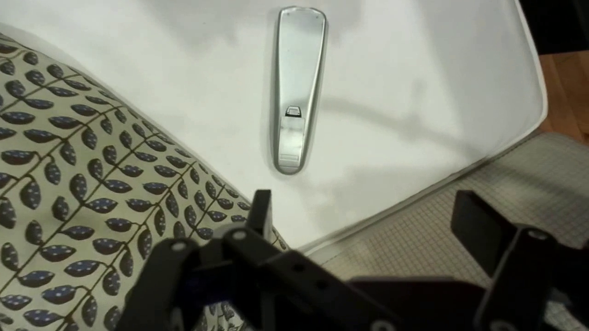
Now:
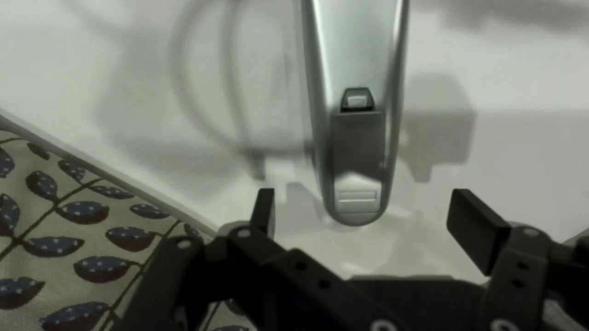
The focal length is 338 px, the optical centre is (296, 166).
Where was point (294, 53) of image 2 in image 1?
[267, 85]
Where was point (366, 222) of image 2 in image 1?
[293, 172]
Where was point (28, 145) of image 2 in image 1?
[128, 110]
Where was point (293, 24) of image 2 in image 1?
[268, 71]
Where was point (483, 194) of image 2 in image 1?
[355, 168]
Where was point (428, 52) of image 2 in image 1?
[330, 93]
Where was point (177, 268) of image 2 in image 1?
on the gripper
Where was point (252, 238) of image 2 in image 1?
on the gripper
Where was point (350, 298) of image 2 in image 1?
on the gripper
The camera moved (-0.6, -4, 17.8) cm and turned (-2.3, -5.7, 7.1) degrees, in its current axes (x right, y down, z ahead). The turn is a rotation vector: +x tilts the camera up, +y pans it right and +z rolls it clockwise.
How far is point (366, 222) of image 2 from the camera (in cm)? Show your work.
Same point in image 1: (293, 172)
Lens distortion: small
Without the rotation = (293, 172) rotated by (2.3, 5.7, -7.1) degrees = (327, 157)
Disparity in y = 157 - 222 = -65 px
Pixels from centre = 157 - 166 = -9 px
Depth = (focal length * move down - pixels from centre * move ahead) / disparity = (338 * (-4) - (-9) * 17.8) / (-65) = (-1352 - (-160.2)) / (-65) = -1191.8 / (-65) = 18.3 cm
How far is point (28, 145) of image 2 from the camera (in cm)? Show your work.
Same point in image 1: (128, 110)
Lens distortion: small
Without the rotation = (128, 110) rotated by (2.3, 5.7, -7.1) degrees = (161, 117)
Disparity in x = 161 - 28 = 133 px
Pixels from centre = 161 - 296 = -135 px
Depth = (focal length * move right - pixels from centre * move ahead) / disparity = (338 * (-0.6) - (-135) * 17.8) / 133 = (-202.8 - (-2403)) / 133 = 2200.2 / 133 = 16.5 cm
